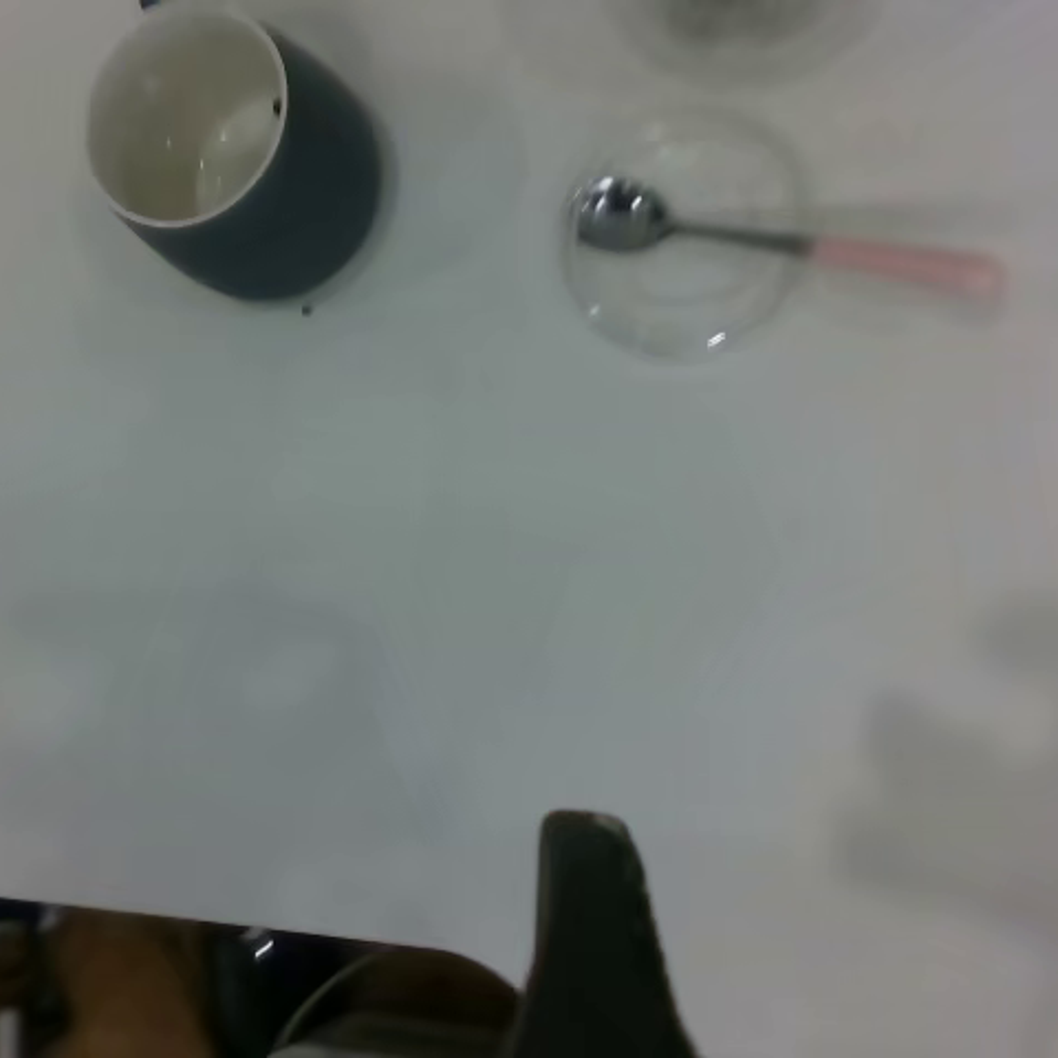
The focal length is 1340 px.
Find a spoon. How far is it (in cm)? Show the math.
Position in the image: (624, 219)
Edges: (579, 209), (998, 264)
Size in pixels = sqrt((998 - 579)^2 + (264 - 209)^2) = 423 px
True size: about 14.0 cm
Distance from the camera = focal length * true size / size in pixels = 1340 * 14.0 / 423 = 44.3 cm
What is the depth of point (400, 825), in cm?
49.7
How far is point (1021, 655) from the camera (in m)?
0.425
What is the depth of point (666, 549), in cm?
46.8
